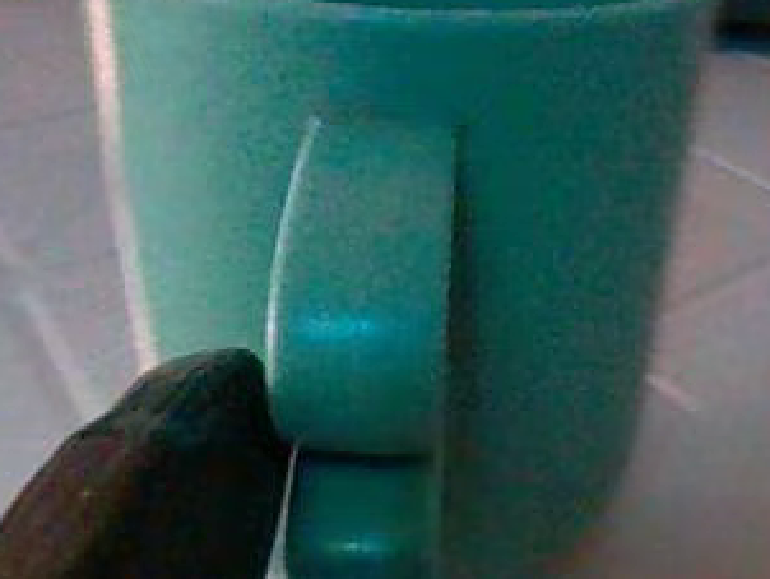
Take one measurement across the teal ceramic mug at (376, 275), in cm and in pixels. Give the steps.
Real size ≈ 6.6 cm
Edge pixels: (125, 255), (654, 299)
Size in pixels = √((654 − 125)² + (299 − 255)²) = 531 px
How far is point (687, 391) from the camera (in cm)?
21.4
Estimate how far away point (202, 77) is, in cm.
10.3
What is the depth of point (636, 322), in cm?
13.5
